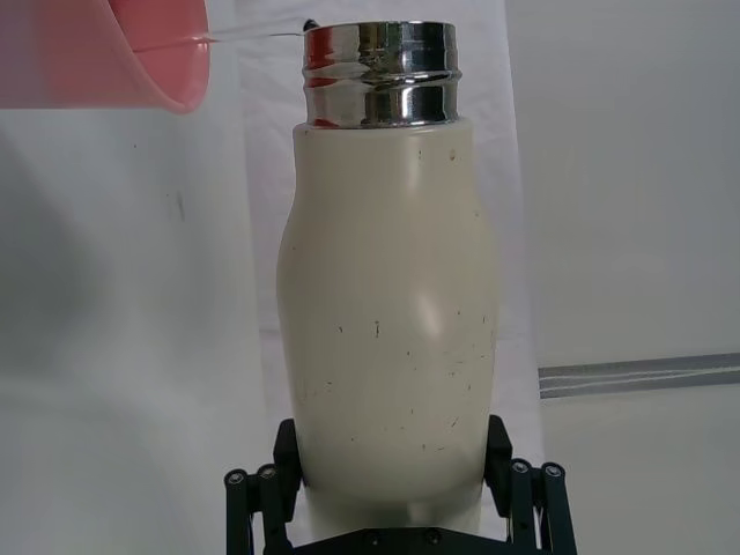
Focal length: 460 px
How much further away from here is the surface at (606, 98) than the surface at (50, 259)? Use a full sentence.
Depth-wise, the surface at (606, 98) exceeds the surface at (50, 259) by 52.8 cm.
The surface at (50, 259) is how far from the surface at (355, 466)? Use a full sentence.
From the surface at (355, 466) to the surface at (50, 259) it is 15.3 cm.
I need to know: is the surface at (316, 286) over 5.7 cm from the camera? True or false?
true
Estimate how far from the lens the surface at (380, 281) is. Use a full sentence.
From where the picture was taken, the surface at (380, 281) is about 10.9 cm away.
Tell me by how much the surface at (601, 266) is farther from the camera than the surface at (355, 466). Use a full sentence.
How much farther the surface at (601, 266) is than the surface at (355, 466) from the camera: 60.0 cm.
So how far away from us is the surface at (667, 71) in this picture? Use a full sentence.
The distance between the camera and the surface at (667, 71) comes out to 70.6 cm.
